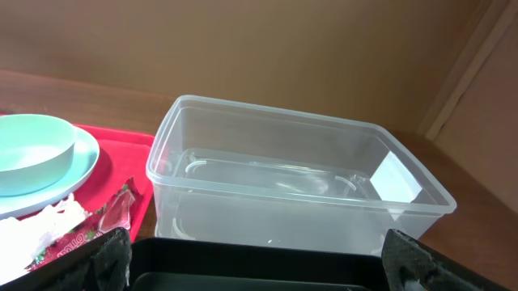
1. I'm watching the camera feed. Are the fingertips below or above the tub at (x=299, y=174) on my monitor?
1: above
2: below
2
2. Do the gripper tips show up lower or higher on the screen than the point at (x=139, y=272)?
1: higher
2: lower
1
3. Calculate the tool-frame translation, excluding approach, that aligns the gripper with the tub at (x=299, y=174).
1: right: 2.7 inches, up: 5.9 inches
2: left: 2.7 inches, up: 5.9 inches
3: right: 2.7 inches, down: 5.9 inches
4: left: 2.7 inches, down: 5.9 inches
3
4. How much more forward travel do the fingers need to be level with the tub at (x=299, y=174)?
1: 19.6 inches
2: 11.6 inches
2
